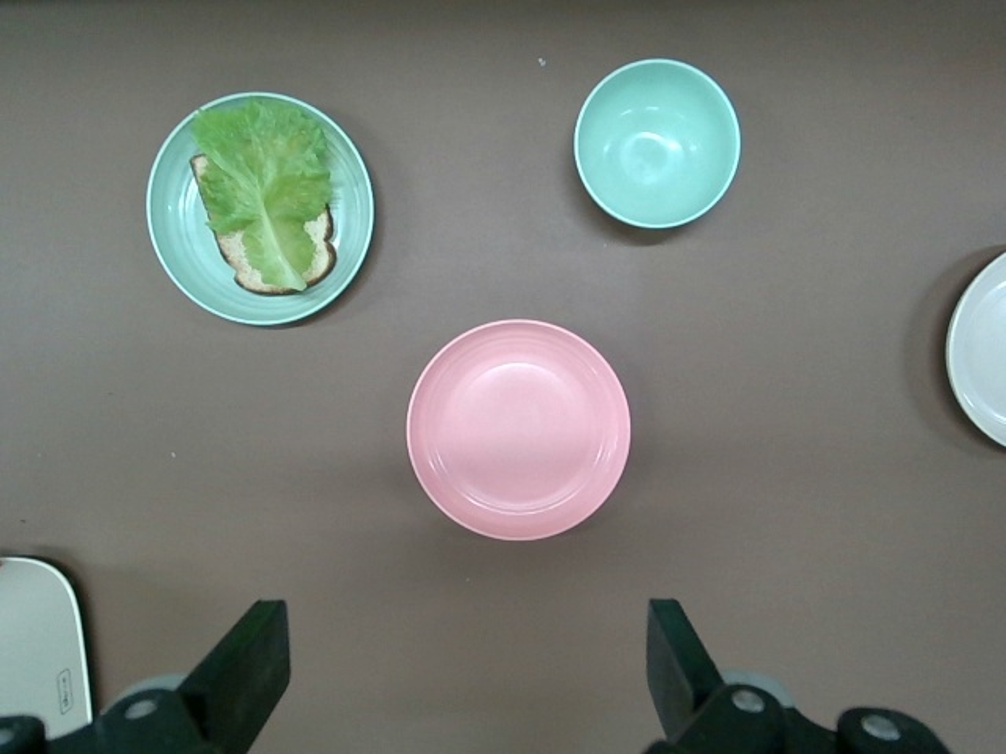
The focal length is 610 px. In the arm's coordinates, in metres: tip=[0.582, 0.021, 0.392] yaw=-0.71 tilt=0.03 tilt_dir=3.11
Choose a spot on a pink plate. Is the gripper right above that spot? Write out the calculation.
Pink plate: at (519, 409)
Going straight down, the gripper lands at: (506, 406)
Error right in the picture: about 0.012 m
Error up in the picture: about -0.003 m
Picture right, in the arm's axes = (cos(yaw), sin(yaw)) = (cos(-0.71), sin(-0.71)) = (0.758, -0.652)
Picture up, in the arm's axes = (-sin(yaw), cos(yaw)) = (0.652, 0.758)
Move = error right * picture right + error up * picture up = 0.012 * (0.758, -0.652) + (-0.003) * (0.652, 0.758) = (0.007, -0.010) m
Target = tip + move = (0.582, 0.021) + (0.007, -0.010) = (0.589, 0.011) m
Distance to move = sqrt(0.007^2 + (-0.010)^2) = 0.012 m
Lined up (within 0.02 m)? 0.012 < 0.02, so yes
